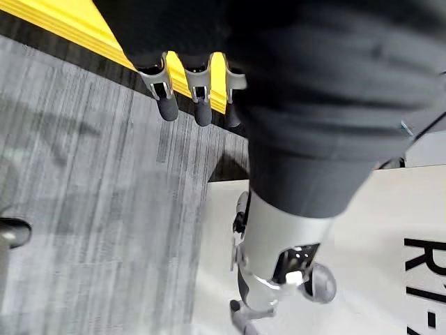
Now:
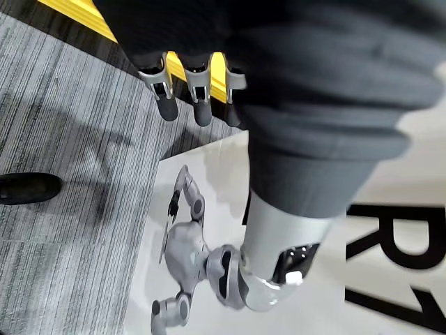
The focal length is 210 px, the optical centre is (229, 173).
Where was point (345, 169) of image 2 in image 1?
on the gripper
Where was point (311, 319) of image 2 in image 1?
[381, 309]
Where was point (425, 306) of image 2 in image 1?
out of view
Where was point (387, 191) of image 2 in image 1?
[428, 231]
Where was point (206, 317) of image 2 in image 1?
[287, 312]
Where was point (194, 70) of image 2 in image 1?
on the gripper
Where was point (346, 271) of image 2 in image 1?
[404, 279]
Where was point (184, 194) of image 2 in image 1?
hidden
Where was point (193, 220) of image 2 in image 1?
hidden
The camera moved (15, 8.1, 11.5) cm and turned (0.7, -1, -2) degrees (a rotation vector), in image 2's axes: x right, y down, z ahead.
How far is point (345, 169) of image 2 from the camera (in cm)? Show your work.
Same point in image 1: it moves with the camera, so can't triangulate
Depth ≈ 6.4 cm
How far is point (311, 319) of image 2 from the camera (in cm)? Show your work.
Same point in image 1: (381, 309)
Lens distortion: small
Corrected for the turn = (381, 309) rotated by (-0.7, 1, 2) degrees = (383, 320)
Shift in x = 383 − 311 = 72 px
Pixels from centre = 383 − 229 = 154 px
Depth = (focal length × move right − pixels from centre × move ahead) ÷ shift = (210 × 15 − 154 × 11.5) ÷ 72 = (3150 − 1771) ÷ 72 = 1379 ÷ 72 = 19.2 cm
